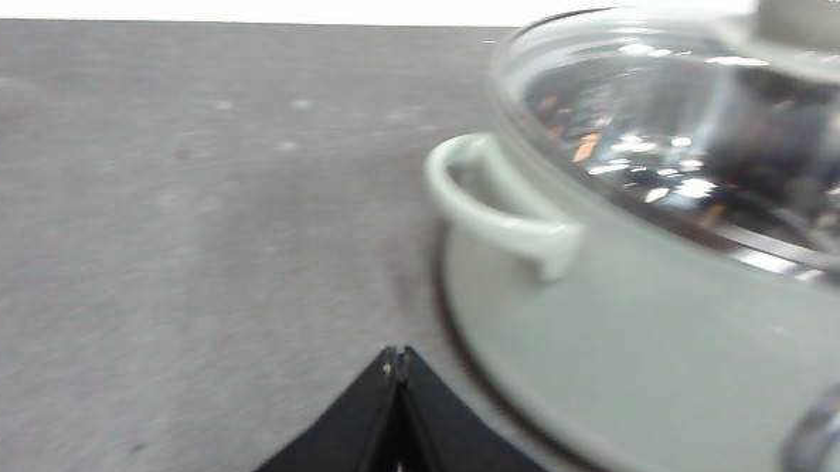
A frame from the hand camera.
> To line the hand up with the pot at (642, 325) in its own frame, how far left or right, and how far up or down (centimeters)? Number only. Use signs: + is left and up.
[-9, -4]
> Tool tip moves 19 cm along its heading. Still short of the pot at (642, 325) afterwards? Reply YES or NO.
NO
